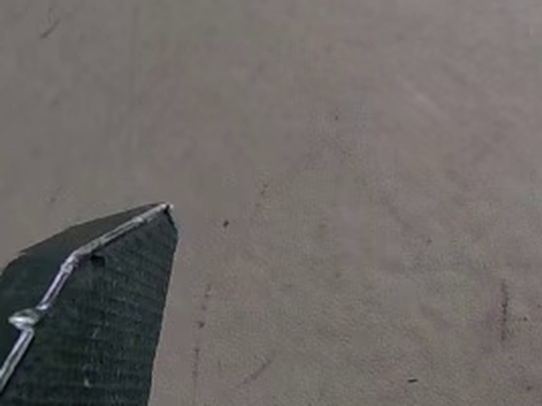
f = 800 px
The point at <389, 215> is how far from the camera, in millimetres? 145 mm.
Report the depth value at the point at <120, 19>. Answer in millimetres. 181 mm.
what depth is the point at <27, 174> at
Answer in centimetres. 16.1 cm.
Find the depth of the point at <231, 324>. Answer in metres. 0.138 m.
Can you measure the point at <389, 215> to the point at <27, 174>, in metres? 0.070 m.
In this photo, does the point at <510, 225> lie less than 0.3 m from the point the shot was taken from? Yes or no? Yes.
